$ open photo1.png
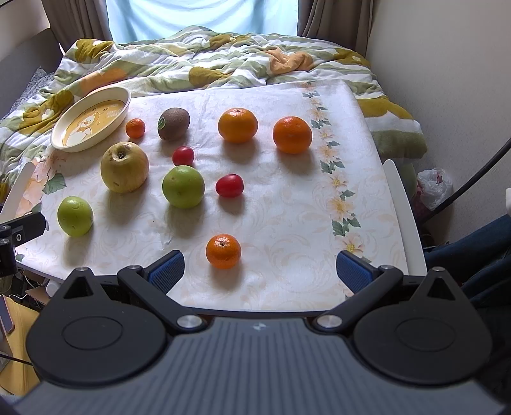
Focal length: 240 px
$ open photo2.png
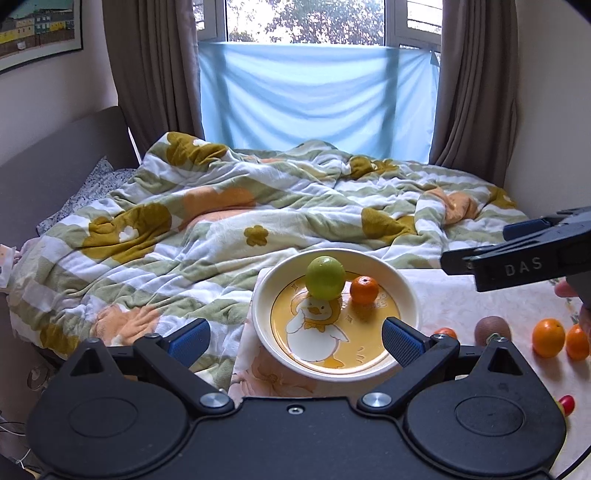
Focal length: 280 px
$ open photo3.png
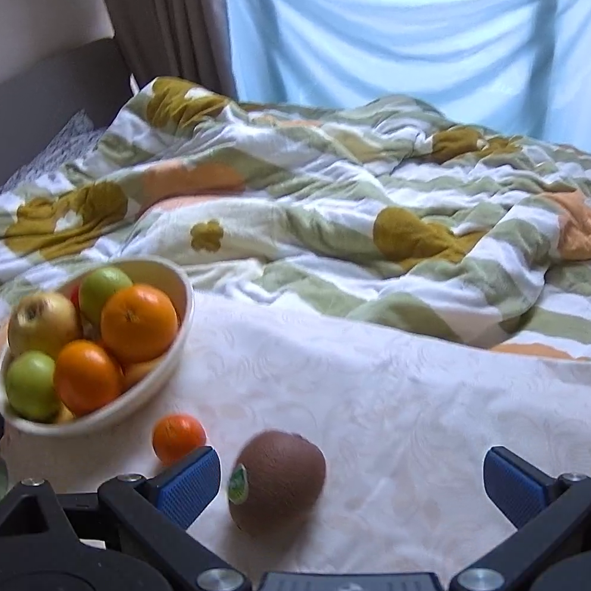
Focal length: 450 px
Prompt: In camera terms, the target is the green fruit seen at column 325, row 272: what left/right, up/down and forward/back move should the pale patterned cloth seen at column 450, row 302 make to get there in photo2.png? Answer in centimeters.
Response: left 18.2, up 4.5, back 1.6

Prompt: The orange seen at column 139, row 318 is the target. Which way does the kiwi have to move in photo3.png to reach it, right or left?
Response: left

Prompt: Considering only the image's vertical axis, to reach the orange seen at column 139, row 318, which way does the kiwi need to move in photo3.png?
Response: up

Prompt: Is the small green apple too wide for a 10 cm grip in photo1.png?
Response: no

